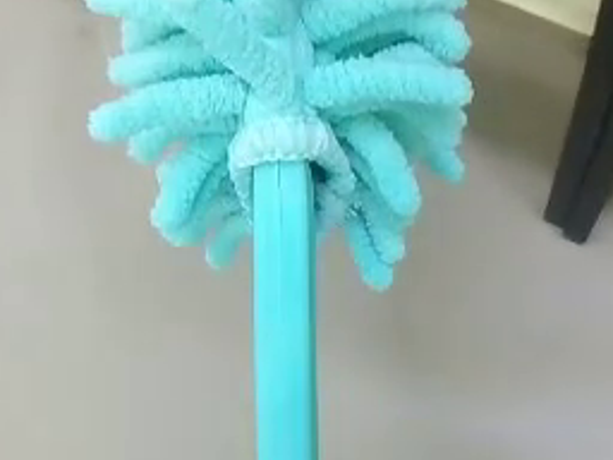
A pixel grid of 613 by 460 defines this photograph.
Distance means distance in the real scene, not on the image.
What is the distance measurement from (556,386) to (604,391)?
21 millimetres

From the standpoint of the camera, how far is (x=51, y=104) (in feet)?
1.468

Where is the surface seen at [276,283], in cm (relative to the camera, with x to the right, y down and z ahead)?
(-0.5, 0.8, 13.6)

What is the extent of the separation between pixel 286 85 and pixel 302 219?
2.2 cm

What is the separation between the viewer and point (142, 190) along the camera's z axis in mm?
423

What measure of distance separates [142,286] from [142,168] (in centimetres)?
6.0

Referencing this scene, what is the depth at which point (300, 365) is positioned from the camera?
0.437 ft

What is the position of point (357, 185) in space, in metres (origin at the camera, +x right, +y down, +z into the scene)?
(0.009, -0.008, 0.151)

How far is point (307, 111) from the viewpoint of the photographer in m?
0.139

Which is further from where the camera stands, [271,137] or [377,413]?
[377,413]

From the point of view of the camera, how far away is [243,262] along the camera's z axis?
0.402 meters

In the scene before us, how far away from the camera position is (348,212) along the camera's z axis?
0.153m

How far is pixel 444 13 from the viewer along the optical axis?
144 mm

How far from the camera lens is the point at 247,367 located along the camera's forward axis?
0.389 m

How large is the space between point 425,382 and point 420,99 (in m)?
0.252

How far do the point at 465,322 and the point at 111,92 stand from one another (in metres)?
0.214

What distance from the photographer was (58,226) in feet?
1.400

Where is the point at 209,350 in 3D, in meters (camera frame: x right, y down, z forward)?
(-0.045, 0.055, 0.395)

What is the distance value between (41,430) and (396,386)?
0.562 ft

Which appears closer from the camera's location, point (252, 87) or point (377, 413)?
point (252, 87)
